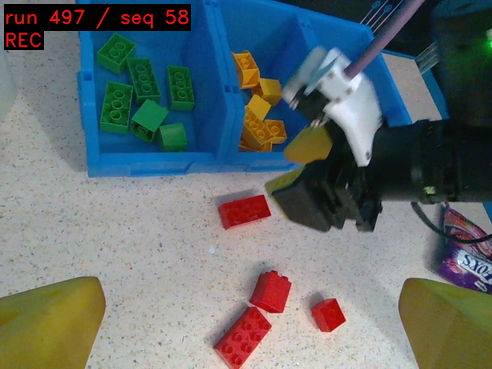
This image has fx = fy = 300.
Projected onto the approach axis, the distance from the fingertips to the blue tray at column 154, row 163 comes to 23.9cm.
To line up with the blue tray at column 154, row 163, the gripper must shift left.
